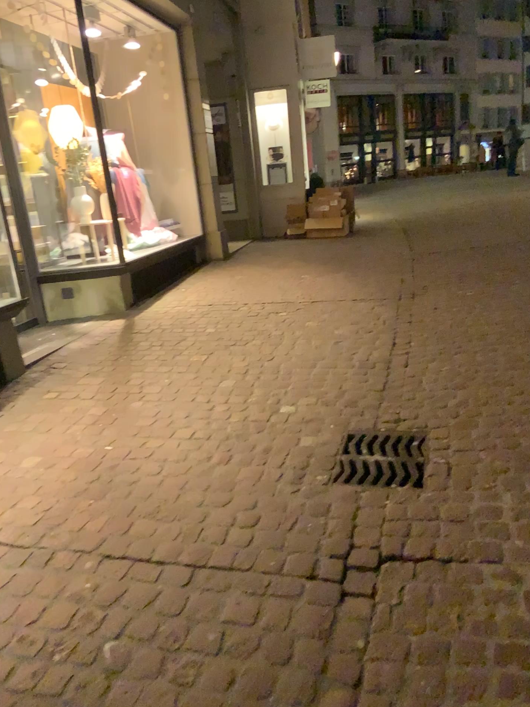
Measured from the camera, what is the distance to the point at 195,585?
1.94 meters

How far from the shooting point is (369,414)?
300 centimetres

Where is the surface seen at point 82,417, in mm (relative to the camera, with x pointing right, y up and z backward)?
(-1001, -353, -3268)

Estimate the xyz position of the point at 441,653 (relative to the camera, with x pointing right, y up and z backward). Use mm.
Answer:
(471, -797, -1590)

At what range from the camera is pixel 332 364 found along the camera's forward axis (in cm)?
368

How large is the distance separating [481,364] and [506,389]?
0.39 meters

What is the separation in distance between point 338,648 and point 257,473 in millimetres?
984

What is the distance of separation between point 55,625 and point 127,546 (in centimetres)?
38

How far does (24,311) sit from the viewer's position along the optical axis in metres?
4.04

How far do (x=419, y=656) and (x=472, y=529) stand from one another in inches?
21.7

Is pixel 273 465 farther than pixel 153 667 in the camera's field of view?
Yes

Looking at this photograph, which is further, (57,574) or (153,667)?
(57,574)

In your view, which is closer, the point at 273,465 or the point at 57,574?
the point at 57,574

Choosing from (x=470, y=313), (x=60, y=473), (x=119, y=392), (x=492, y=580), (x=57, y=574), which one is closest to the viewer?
(x=492, y=580)

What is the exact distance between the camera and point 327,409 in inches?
122

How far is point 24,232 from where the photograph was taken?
3.90 meters

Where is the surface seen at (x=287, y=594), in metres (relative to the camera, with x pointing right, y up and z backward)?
(0.07, -0.75, -1.87)

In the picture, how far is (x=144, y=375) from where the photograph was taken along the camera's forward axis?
12.4ft

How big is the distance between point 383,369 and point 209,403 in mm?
1050

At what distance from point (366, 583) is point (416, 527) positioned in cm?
32

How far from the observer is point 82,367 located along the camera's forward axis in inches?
159

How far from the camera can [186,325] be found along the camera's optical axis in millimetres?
4758

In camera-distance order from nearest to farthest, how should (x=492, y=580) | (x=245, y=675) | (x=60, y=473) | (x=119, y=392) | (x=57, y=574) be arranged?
(x=245, y=675), (x=492, y=580), (x=57, y=574), (x=60, y=473), (x=119, y=392)
